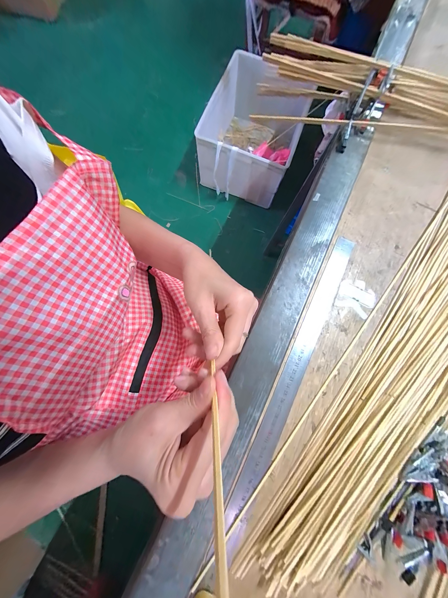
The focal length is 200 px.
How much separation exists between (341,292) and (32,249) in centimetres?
36.6

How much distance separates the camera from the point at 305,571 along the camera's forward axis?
0.204 meters

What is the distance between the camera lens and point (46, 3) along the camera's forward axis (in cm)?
110.3

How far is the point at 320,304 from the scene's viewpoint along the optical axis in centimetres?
29.3

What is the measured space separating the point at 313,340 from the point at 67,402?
30.4 centimetres

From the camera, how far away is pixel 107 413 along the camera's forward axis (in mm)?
280

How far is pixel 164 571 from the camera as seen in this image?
0.222m

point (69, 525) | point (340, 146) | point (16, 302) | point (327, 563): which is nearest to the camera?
point (16, 302)

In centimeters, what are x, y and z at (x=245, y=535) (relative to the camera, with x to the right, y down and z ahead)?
(2.5, 27.2, 22.9)

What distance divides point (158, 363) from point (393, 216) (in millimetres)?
455

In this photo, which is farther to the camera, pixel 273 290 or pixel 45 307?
pixel 273 290

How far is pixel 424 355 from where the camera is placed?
0.878ft

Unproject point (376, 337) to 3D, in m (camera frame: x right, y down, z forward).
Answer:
(0.218, 0.055, 0.284)

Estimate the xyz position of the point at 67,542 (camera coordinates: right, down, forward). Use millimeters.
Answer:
(-591, 918, 750)

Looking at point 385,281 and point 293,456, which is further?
point 385,281

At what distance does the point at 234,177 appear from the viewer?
0.922 meters

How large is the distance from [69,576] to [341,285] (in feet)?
4.281

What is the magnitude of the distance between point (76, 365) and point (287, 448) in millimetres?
266

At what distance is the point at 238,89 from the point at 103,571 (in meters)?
2.104

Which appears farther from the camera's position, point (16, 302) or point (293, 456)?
point (293, 456)

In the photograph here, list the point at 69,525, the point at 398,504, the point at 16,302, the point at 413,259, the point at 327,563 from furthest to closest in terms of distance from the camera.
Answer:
the point at 69,525, the point at 413,259, the point at 398,504, the point at 327,563, the point at 16,302

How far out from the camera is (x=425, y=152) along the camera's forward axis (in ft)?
1.194

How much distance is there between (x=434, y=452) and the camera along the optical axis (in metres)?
0.240
